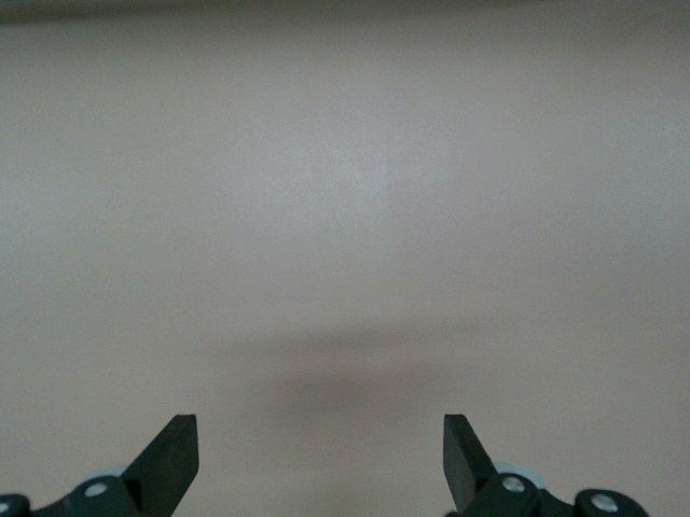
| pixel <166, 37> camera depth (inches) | 23.3 |
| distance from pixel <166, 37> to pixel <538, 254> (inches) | 24.5 |
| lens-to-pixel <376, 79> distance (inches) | 23.5 |
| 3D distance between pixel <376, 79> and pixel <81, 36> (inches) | 16.8 |
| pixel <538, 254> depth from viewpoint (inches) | 24.0 |
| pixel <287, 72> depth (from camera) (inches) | 23.5 |
